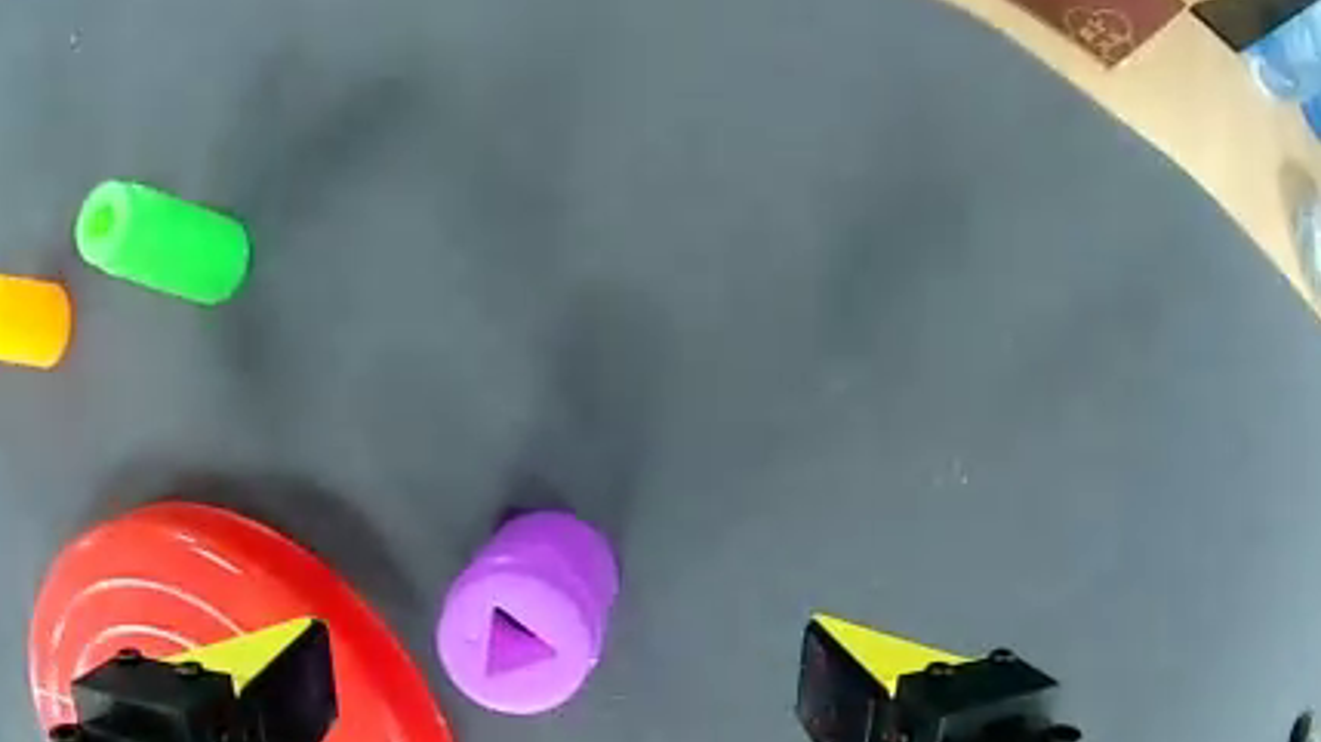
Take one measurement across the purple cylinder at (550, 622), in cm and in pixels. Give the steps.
Real span ≈ 3.2 cm
Endpoints: (459, 576), (602, 648)
Apparent span = sqrt((602 - 459)^2 + (648 - 576)^2) = 160 px
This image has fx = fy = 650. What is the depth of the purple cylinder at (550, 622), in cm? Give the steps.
Distance = focal length * real span / apparent span = 650 * 3.2 / 160 = 13.0 cm
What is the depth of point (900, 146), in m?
0.160
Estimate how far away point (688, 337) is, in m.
0.166
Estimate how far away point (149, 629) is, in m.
0.158
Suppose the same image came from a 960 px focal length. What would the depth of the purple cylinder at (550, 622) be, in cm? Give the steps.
Distance = focal length * real span / apparent span = 960 * 3.2 / 160 = 19.2 cm
